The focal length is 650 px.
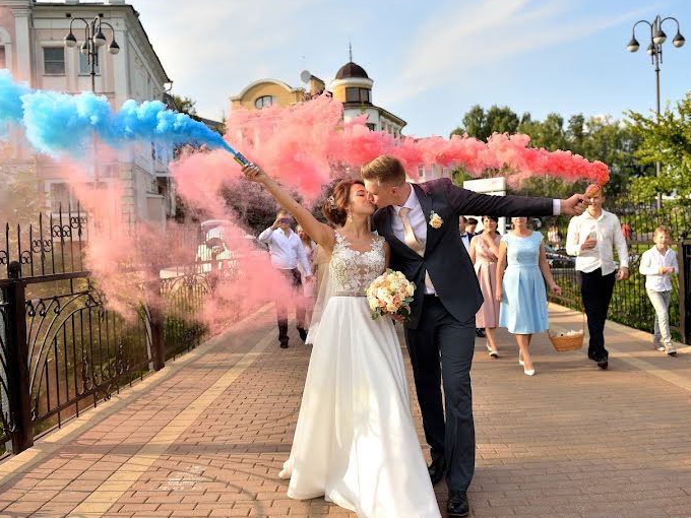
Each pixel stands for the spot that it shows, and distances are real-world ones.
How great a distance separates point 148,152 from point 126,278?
1546mm

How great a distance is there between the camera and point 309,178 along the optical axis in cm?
1170

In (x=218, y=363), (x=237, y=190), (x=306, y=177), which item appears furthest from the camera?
(x=237, y=190)

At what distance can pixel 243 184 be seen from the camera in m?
14.3

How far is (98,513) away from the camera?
398 centimetres

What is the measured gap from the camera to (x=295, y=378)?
809 centimetres

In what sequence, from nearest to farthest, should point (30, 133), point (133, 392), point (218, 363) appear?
point (30, 133) < point (133, 392) < point (218, 363)

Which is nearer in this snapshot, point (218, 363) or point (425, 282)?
point (425, 282)

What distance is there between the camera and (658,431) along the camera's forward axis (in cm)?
523

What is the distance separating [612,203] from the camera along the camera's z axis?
39.4 ft

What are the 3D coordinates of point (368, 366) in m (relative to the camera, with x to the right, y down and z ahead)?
(0.13, 0.63, 3.83)

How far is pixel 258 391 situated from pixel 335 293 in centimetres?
360

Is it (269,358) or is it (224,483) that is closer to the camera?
(224,483)

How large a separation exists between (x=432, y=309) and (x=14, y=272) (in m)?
3.42

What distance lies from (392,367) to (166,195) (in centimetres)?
1182

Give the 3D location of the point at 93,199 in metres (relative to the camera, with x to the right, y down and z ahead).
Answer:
(-3.51, -0.83, 9.26)

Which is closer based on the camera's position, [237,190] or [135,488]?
[135,488]

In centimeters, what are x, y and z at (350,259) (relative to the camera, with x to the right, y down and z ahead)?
(3, 0, 407)

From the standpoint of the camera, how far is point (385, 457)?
11.7 feet

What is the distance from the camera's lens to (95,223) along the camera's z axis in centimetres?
854

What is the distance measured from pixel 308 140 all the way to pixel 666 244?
6.15m

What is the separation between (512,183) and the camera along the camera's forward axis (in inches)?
625

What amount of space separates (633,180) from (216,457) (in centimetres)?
1586
